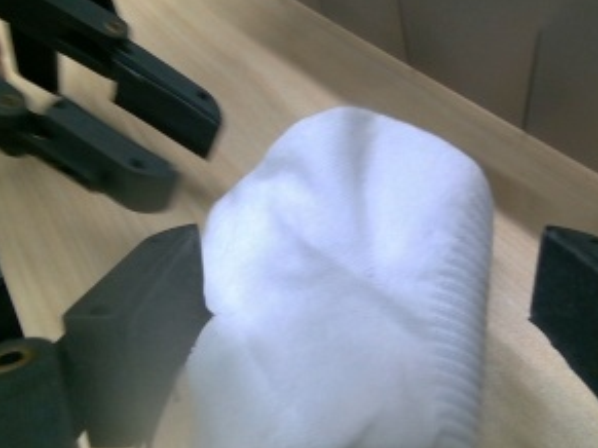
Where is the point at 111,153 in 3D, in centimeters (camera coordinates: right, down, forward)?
(-5.1, -1.9, 12.5)

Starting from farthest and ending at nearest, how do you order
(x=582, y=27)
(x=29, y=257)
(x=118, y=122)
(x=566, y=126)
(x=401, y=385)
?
(x=118, y=122) > (x=29, y=257) > (x=566, y=126) > (x=582, y=27) > (x=401, y=385)

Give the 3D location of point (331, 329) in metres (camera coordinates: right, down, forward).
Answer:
(0.007, 0.022, 0.092)

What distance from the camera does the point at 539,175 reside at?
0.152 m

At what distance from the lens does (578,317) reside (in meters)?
0.077

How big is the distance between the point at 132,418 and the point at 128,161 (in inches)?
3.08

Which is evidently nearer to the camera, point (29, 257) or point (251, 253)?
point (251, 253)

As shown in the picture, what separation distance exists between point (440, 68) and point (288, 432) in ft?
0.485

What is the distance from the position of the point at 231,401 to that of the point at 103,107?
20.6cm

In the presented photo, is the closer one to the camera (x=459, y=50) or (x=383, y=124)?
(x=383, y=124)

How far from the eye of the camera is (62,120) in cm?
12.4

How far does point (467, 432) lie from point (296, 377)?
1.41 inches

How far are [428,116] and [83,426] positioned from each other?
15.9cm

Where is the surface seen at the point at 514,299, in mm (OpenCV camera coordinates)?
(68, 24, 136)

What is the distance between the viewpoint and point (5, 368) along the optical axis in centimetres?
5.9

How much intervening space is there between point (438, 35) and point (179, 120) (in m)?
0.098

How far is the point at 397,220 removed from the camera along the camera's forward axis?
4.00 inches

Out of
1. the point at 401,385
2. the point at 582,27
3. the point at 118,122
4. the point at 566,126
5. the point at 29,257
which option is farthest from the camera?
the point at 118,122

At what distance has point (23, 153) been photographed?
13.2 centimetres

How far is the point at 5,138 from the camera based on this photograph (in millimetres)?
127

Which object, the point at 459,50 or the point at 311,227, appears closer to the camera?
the point at 311,227

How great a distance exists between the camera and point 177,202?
0.198 m

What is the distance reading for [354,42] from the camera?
0.212m
